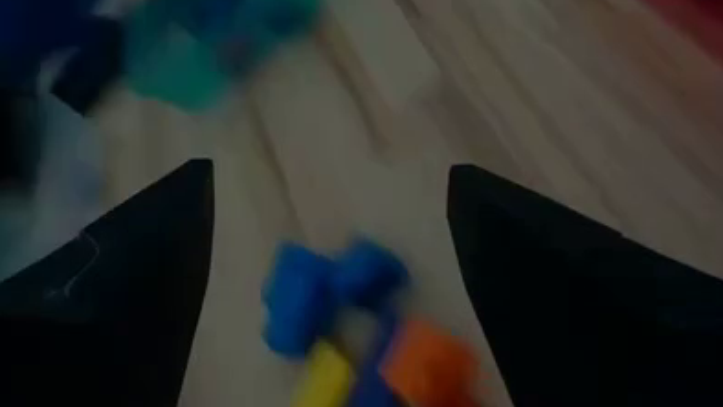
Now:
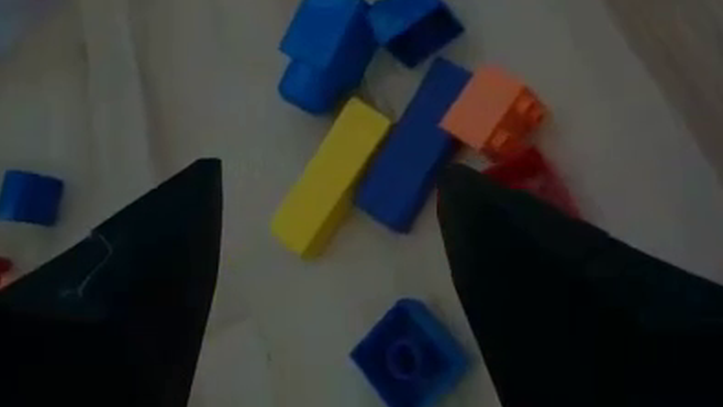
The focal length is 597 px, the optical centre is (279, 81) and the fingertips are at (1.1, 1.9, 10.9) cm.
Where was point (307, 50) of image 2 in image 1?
[282, 302]
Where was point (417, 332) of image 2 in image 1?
out of view
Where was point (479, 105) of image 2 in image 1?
[410, 361]
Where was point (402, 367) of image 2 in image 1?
out of view
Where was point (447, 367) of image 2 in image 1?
out of view
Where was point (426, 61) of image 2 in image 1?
[382, 308]
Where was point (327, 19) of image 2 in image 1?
[295, 277]
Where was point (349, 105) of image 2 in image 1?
[320, 349]
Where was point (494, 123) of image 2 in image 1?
[426, 384]
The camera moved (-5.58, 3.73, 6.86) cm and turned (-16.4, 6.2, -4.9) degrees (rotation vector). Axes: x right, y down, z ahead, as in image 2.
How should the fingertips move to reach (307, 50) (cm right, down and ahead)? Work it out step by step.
Match in image 1: (282, 302)
Lens distortion: small
Corrected for the turn = (282, 302) rotated by (16.4, -6.2, 4.9) degrees = (208, 119)
Shift in x = 208 - 307 = -99 px
Pixels from centre = 208 - 279 = -71 px
Depth = (focal length · move right - pixels from centre · move ahead) / shift = (597 · (-5.58) - (-71) · 6.86) / (-99) = (-3331.26 - (-487.06)) / (-99) = -2844.2 / (-99) = 28.7 cm
Right of the camera = (x - centre x) · depth / focal length = (307 - 279) · 28.7 / 597 = 1.3 cm
Down from the camera = (y - centre y) · depth / focal length = (50 - 81) · 28.7 / 597 = -1.5 cm
Offset = (right, down, depth) - fingertips = (1.3, -1.5, 28.7) - (1.1, 1.9, 10.9) = (0.2, -3.4, 17.8) cm
Is that point where the fingertips would close? no
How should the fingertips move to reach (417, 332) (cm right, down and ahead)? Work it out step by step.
Match in image 1: out of view, so can't triangulate
Estimated depth ≈ 22.5 cm
Right of the camera = (x - centre x) · depth / focal length = (417 - 279) · 22.5 / 597 = 5.2 cm
Down from the camera = (y - centre y) · depth / focal length = (332 - 81) · 22.5 / 597 = 9.5 cm
Offset = (right, down, depth) - fingertips = (5.2, 9.5, 22.5) - (1.1, 1.9, 10.9) = (4.1, 7.6, 11.6) cm
Is that point where the fingertips would close? no
